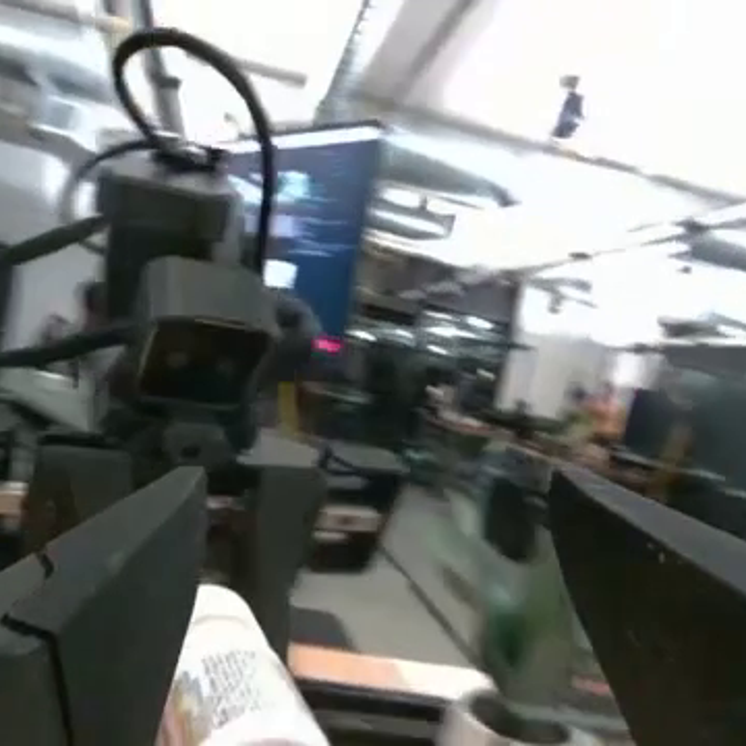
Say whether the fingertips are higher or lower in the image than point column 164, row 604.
higher
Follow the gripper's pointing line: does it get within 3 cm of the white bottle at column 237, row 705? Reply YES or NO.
NO
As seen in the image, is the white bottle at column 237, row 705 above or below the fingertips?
below
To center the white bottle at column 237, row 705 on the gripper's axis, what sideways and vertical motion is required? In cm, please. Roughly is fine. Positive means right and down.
[-3, 6]
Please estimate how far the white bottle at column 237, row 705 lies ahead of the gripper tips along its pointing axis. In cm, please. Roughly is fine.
1
